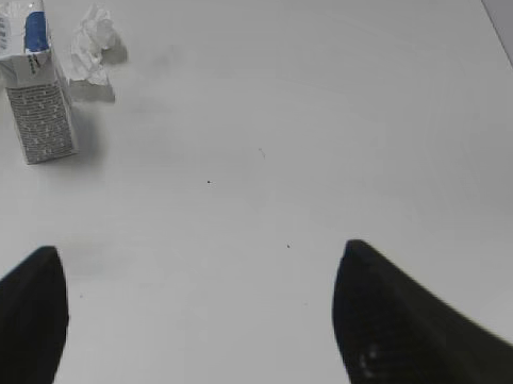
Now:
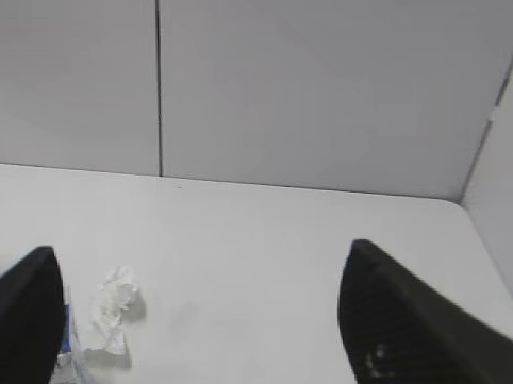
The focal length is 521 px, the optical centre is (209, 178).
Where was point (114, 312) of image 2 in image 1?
[94, 53]
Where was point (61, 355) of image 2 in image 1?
[39, 53]
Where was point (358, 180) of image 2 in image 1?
out of view
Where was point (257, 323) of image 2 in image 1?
[241, 65]
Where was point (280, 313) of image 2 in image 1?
[265, 56]
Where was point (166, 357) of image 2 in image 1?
[150, 93]
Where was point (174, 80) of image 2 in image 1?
out of view
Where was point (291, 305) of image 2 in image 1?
[276, 50]
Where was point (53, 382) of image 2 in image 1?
[34, 84]
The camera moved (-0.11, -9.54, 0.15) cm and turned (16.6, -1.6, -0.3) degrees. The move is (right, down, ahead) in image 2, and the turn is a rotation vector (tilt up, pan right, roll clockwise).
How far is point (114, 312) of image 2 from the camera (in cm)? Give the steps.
Match in image 1: (94, 53)
Lens distortion: small
Without the rotation = (94, 53) rotated by (-16.6, 1.6, 0.3) degrees = (112, 206)
Disparity in y = 206 − 312 = -106 px
Pixels from centre = 206 − 178 = 28 px
Depth = (focal length × move down − pixels from centre × move ahead) / disparity = (521 × (-9.54) − 28 × 0.15) / (-106) = (-4970.34 − 4.2) / (-106) = -4974.54 / (-106) = 46.9 cm
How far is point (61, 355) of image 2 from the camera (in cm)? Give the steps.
Match in image 1: (39, 53)
Lens distortion: small
Without the rotation = (39, 53) rotated by (-16.6, 1.6, 0.3) degrees = (60, 206)
Disparity in y = 206 − 355 = -149 px
Pixels from centre = 206 − 178 = 28 px
Depth = (focal length × move down − pixels from centre × move ahead) / disparity = (521 × (-9.54) − 28 × 0.15) / (-149) = (-4970.34 − 4.2) / (-149) = -4974.54 / (-149) = 33.4 cm
